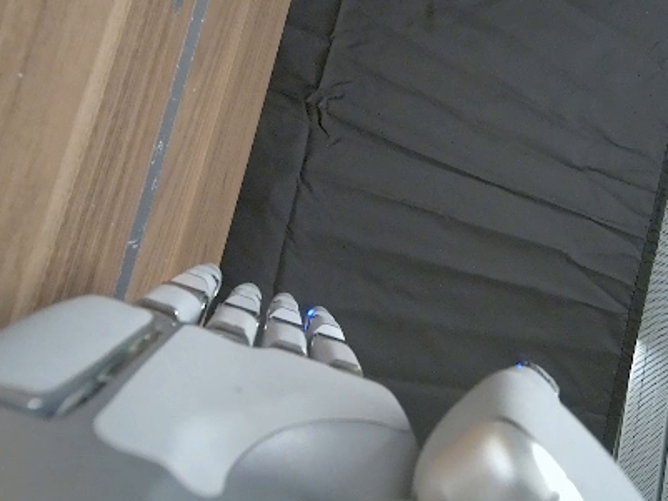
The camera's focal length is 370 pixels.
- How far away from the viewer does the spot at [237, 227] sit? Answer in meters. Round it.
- ~0.57 m
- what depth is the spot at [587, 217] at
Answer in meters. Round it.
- ~0.72 m
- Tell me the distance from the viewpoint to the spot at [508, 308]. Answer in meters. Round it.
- ~0.68 m
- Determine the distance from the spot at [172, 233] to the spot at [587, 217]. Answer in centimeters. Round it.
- ~77 cm
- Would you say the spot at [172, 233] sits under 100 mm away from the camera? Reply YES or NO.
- NO
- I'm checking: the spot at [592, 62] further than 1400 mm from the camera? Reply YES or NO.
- NO
